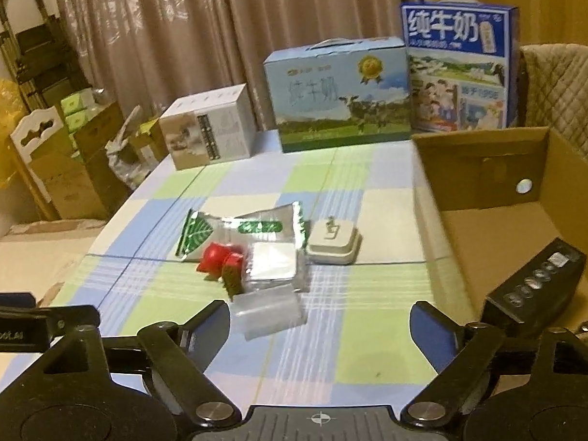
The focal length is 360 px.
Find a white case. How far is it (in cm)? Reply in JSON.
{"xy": [335, 246], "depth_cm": 46.1}
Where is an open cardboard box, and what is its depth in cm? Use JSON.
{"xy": [563, 224], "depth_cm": 42.5}
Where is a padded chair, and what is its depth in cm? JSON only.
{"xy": [586, 98], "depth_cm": 62.2}
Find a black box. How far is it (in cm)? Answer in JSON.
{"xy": [538, 287], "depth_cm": 28.1}
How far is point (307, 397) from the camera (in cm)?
32.5
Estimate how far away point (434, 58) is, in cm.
63.1
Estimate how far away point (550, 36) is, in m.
0.61
